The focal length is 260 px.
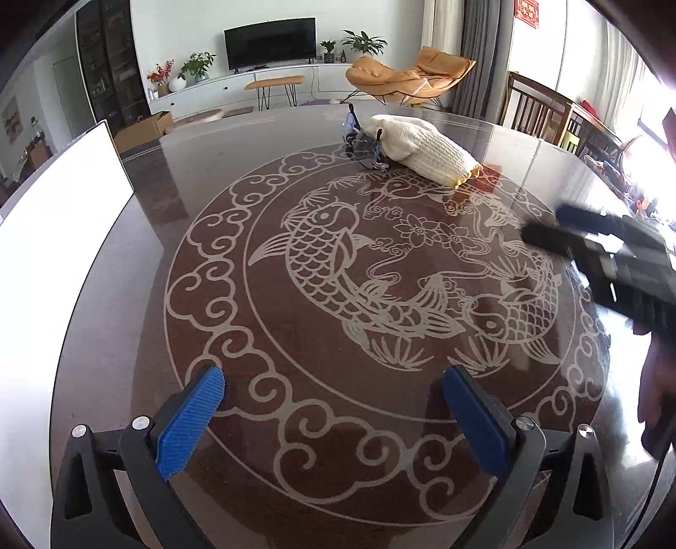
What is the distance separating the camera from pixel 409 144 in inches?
7.58

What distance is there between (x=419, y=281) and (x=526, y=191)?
221 millimetres

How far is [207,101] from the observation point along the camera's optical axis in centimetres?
190.7

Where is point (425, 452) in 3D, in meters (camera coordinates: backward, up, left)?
(-0.093, -0.070, -0.041)

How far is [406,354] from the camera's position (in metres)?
0.120

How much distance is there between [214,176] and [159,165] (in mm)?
133

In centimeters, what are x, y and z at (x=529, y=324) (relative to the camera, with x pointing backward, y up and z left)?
(-12.7, -2.0, -12.4)

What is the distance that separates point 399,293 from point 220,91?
287.1cm

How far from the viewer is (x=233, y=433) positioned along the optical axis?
0.322 feet

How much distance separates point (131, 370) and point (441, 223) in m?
0.228

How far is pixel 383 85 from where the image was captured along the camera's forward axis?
1.244 meters

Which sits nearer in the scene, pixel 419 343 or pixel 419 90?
pixel 419 343

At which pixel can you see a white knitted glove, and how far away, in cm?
[423, 146], 19.2 cm

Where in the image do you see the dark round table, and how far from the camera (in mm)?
(127, 270), 155 mm

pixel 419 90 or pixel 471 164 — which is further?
pixel 419 90

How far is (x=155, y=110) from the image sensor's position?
1.798 m

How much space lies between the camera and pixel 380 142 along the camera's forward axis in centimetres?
20.6

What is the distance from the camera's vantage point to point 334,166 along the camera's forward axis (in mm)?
224

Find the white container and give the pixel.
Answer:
(55, 228)

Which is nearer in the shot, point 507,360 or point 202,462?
point 202,462
